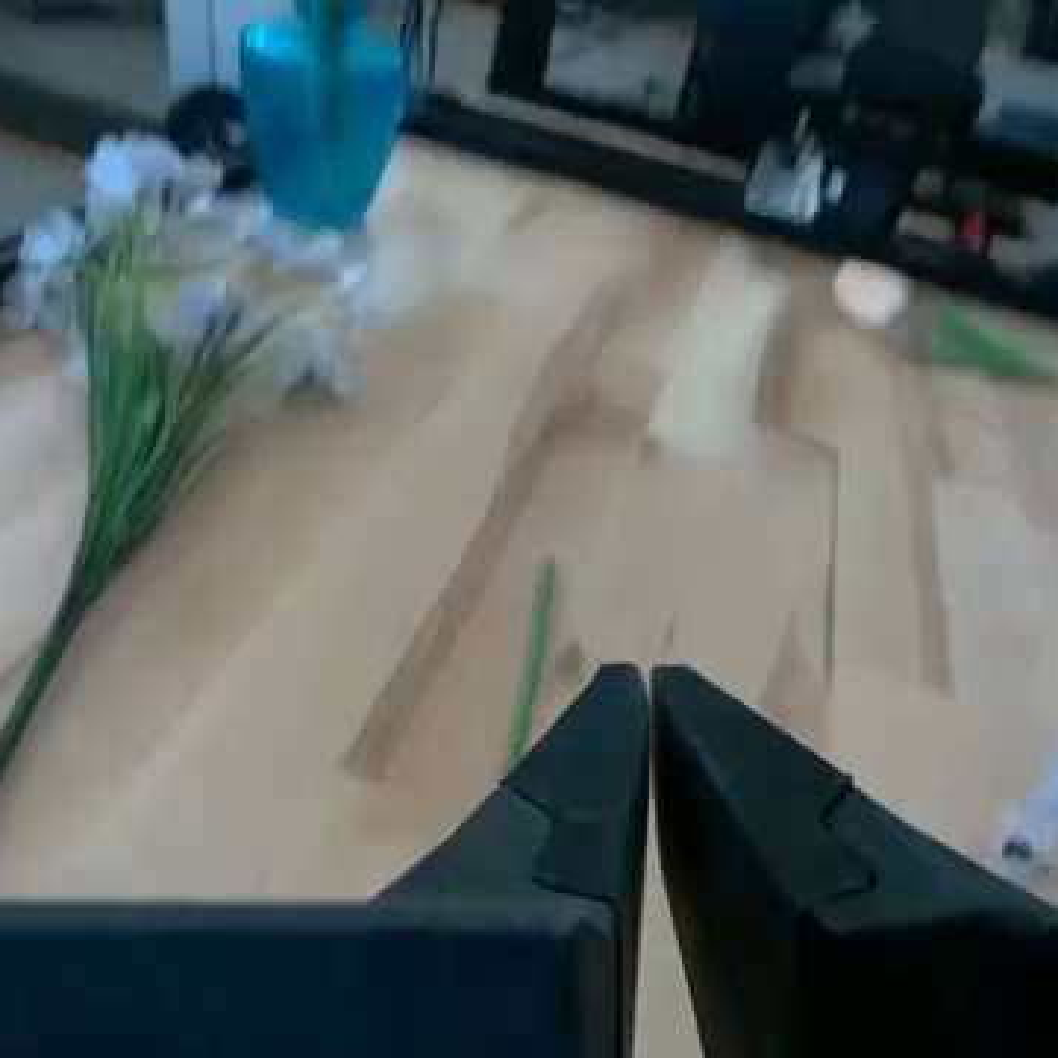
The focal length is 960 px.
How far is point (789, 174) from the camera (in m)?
0.755
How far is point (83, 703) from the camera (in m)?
0.250
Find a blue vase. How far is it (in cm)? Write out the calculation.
Position in the image: (324, 101)
Edges: (248, 114), (401, 114)
Size in the image = 401 - 248 = 153 px
Actual size: about 8.1 cm
Distance from the camera = focal length * actual size / size in the image = 960 * 8.1 / 153 = 50.8 cm
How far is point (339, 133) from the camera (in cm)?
50.7
